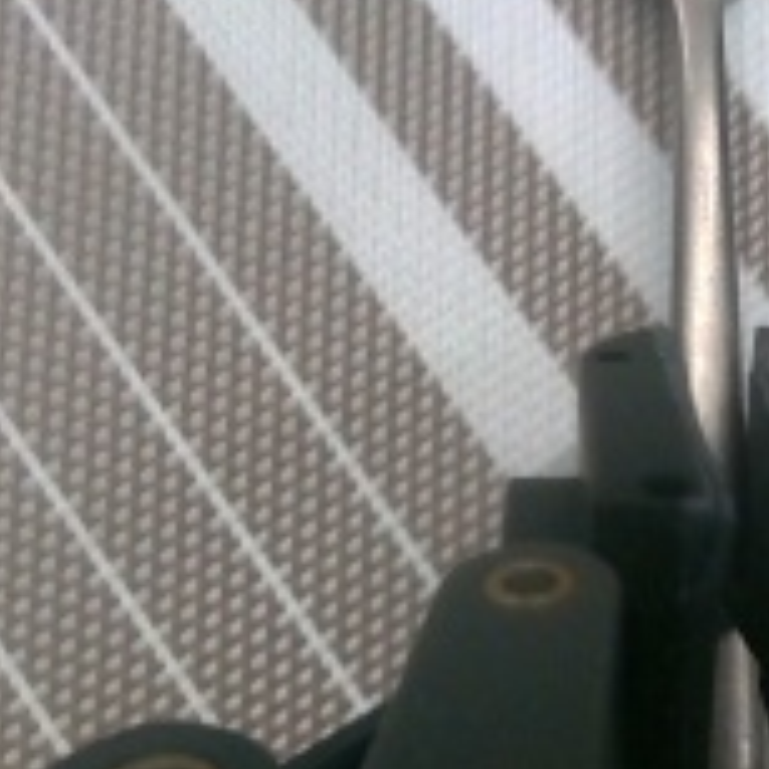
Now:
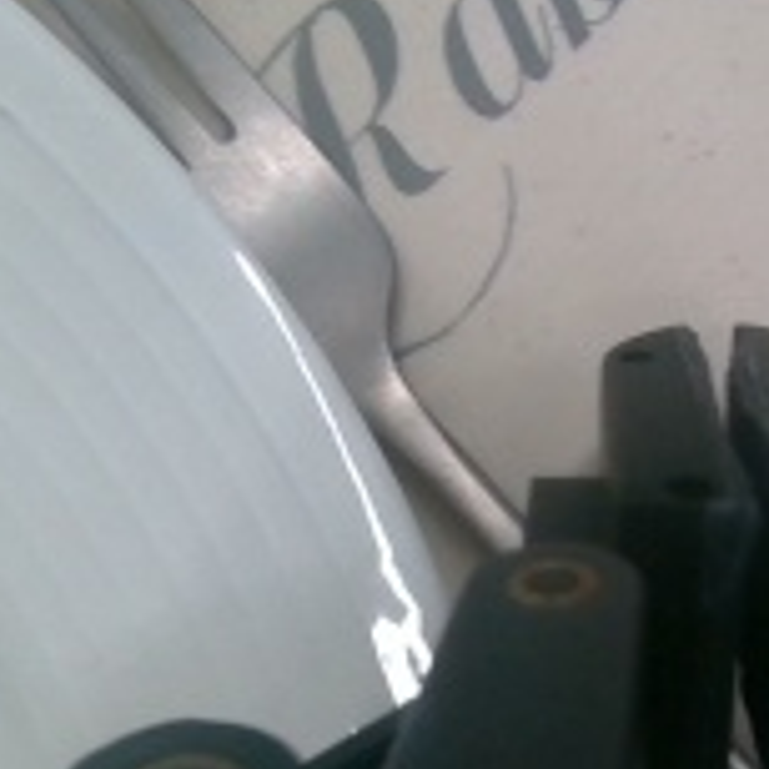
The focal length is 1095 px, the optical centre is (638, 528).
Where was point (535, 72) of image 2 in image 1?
out of view
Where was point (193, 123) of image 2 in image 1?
out of view
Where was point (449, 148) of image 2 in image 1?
out of view
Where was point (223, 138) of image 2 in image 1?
out of view
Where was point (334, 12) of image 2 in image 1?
out of view
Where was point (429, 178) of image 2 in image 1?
out of view
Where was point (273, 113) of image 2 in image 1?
out of view
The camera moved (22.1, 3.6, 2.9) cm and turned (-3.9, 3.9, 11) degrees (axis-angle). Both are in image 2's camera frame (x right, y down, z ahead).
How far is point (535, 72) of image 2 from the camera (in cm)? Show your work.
Same point in image 1: out of view, so can't triangulate
Estimated depth ~ 11.3 cm
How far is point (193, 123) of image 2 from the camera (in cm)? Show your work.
Same point in image 1: out of view, so can't triangulate
Estimated depth ~ 10.8 cm
